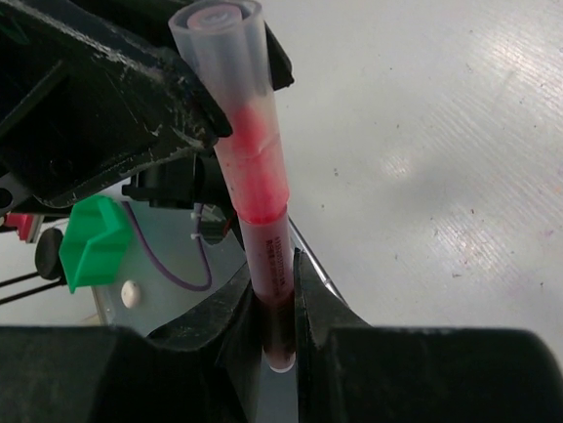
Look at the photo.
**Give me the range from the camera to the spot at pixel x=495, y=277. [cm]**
around 29.9 centimetres

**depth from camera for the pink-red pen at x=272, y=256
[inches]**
around 3.8 inches

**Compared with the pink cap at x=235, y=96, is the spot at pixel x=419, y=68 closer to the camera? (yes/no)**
no

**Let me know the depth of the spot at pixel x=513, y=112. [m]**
around 0.294 metres

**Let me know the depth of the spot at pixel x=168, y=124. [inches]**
around 2.5 inches

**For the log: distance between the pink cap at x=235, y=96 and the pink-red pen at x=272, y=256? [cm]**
around 4.6 centimetres

